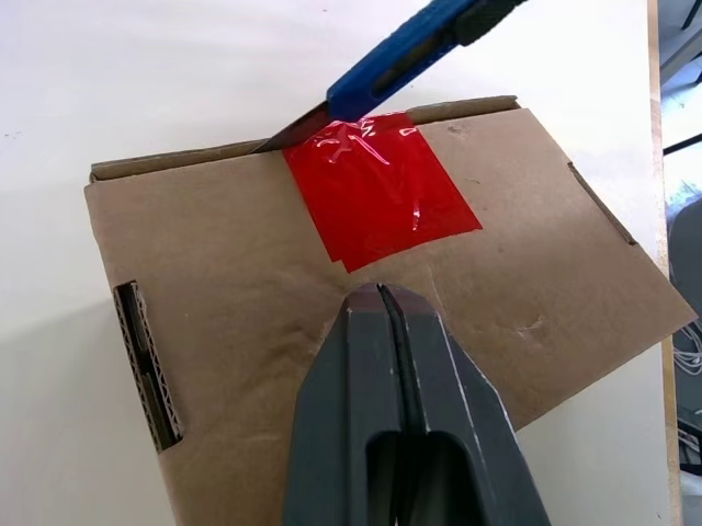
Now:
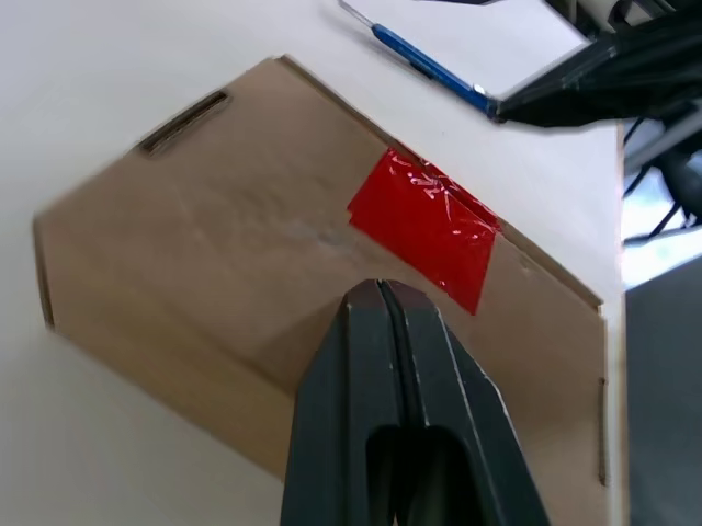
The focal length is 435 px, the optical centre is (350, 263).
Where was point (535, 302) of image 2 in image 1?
[475, 308]
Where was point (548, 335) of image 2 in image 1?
[494, 347]
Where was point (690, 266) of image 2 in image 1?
out of view
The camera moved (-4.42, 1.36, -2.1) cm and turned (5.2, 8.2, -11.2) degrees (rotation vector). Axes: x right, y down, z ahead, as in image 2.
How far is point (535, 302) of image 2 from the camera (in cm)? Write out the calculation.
Match in image 1: (475, 308)
Lens distortion: small
Without the rotation = (475, 308) rotated by (-5.2, -8.2, 11.2) degrees = (397, 364)
Shift in x = 397 − 535 = -138 px
Pixels from centre = 397 − 350 = 47 px
Depth = (focal length × move right − pixels from centre × move ahead) / shift = (435 × (-4.42) − 47 × (-2.1)) / (-138) = (-1922.7 − (-98.7)) / (-138) = -1824 / (-138) = 13.2 cm
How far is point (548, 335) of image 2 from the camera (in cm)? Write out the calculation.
Match in image 1: (494, 347)
Lens distortion: small
Without the rotation = (494, 347) rotated by (-5.2, -8.2, 11.2) degrees = (408, 405)
Shift in x = 408 − 548 = -140 px
Pixels from centre = 408 − 350 = 58 px
Depth = (focal length × move right − pixels from centre × move ahead) / shift = (435 × (-4.42) − 58 × (-2.1)) / (-140) = (-1922.7 − (-121.8)) / (-140) = -1800.9 / (-140) = 12.9 cm
